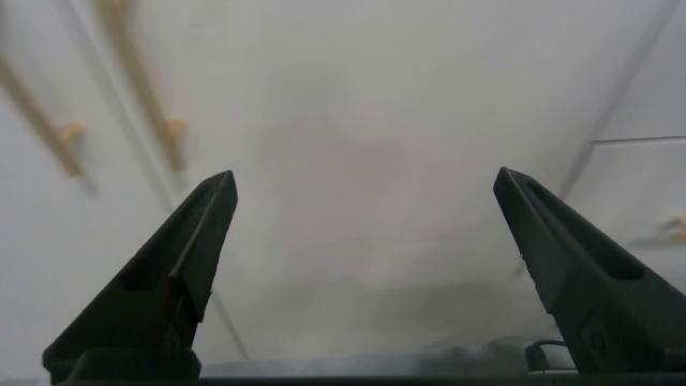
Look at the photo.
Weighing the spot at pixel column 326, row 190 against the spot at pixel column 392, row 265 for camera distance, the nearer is the spot at pixel column 326, row 190.
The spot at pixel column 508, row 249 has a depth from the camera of 0.43 metres.
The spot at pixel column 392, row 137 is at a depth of 0.29 metres.
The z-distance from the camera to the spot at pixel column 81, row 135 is 0.27 metres.
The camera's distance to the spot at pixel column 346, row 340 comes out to 0.60 metres.
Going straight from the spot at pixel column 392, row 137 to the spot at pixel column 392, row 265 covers 0.20 metres.
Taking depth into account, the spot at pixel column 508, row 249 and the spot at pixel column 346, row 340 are 0.32 metres apart.
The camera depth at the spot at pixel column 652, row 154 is 0.33 metres.
